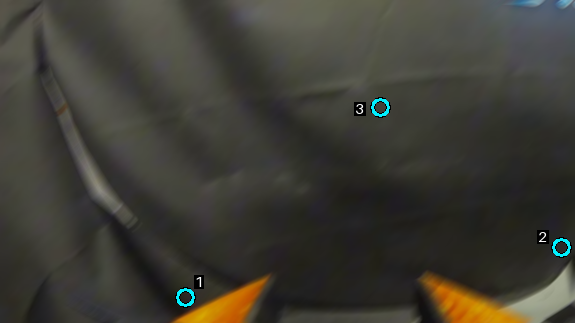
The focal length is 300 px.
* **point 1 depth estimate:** 27.8 inches
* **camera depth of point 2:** 27.7 inches
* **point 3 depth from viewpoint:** 21.2 inches
